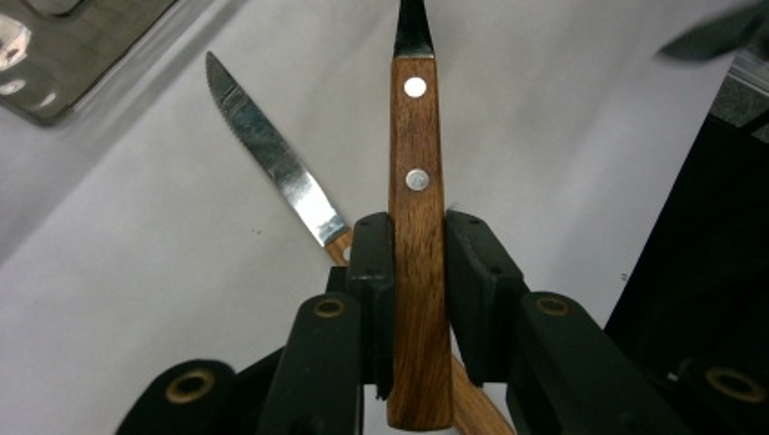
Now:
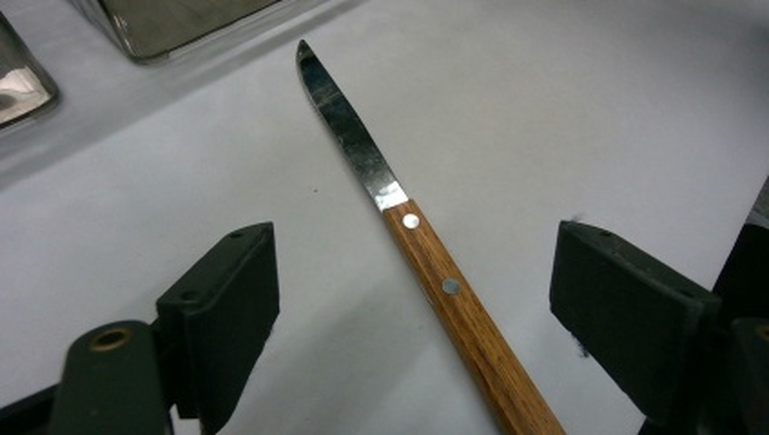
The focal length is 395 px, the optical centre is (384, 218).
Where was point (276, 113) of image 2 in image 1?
[202, 153]
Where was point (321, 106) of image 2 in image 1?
[245, 135]
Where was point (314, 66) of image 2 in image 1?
[228, 85]
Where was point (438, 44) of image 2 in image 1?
[357, 19]
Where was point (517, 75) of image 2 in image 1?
[448, 40]
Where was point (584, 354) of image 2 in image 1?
hidden
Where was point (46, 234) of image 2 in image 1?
[24, 335]
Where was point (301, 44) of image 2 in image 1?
[209, 58]
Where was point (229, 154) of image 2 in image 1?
[167, 213]
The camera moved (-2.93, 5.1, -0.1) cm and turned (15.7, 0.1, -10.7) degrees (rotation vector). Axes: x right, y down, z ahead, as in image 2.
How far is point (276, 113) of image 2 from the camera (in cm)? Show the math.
Match in image 1: (202, 153)
Lens distortion: small
Corrected for the turn = (202, 153) rotated by (-15.7, -0.1, 10.7) degrees = (209, 229)
Disparity in y = 229 - 113 = 116 px
Pixels from centre = 229 - 218 = 11 px
Depth = (focal length * move down - pixels from centre * move ahead) / disparity = (395 * 5.1 - 11 * (-0.1)) / 116 = (2014.5 - (-1.1)) / 116 = 2015.6 / 116 = 17.4 cm
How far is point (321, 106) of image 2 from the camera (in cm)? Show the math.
Match in image 1: (245, 135)
Lens distortion: small
Corrected for the turn = (245, 135) rotated by (-15.7, -0.1, 10.7) degrees = (255, 220)
Disparity in y = 220 - 106 = 114 px
Pixels from centre = 220 - 218 = 2 px
Depth = (focal length * move down - pixels from centre * move ahead) / disparity = (395 * 5.1 - 2 * (-0.1)) / 114 = (2014.5 - (-0.2)) / 114 = 2014.7 / 114 = 17.7 cm
